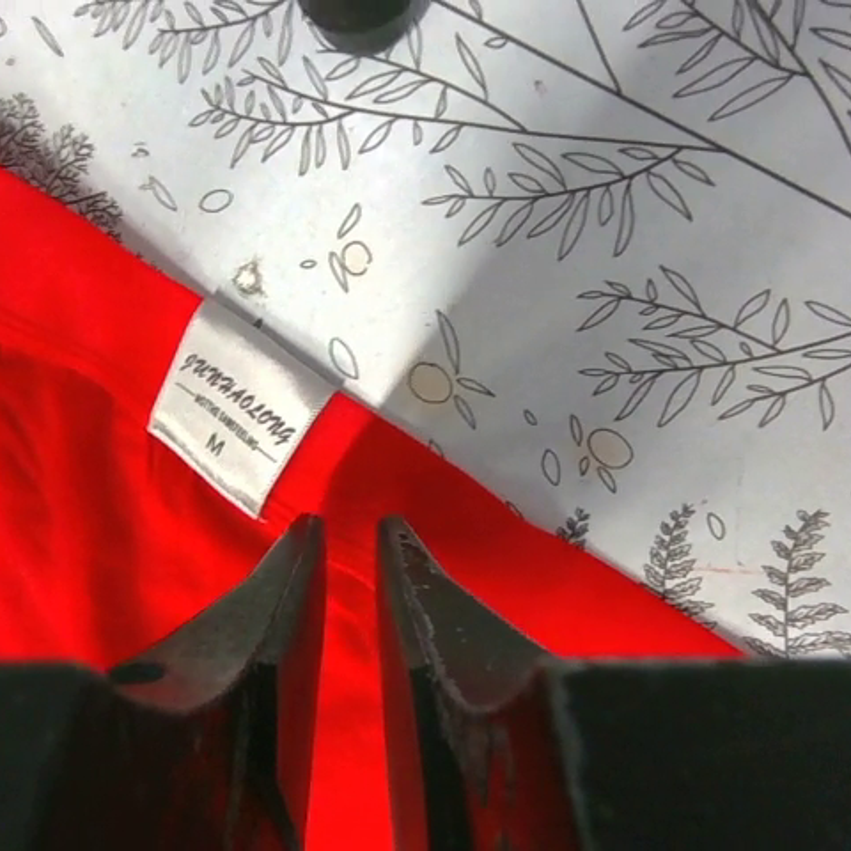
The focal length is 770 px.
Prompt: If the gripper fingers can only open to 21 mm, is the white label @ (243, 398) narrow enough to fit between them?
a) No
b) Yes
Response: a)

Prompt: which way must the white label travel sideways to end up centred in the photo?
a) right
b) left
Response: a)

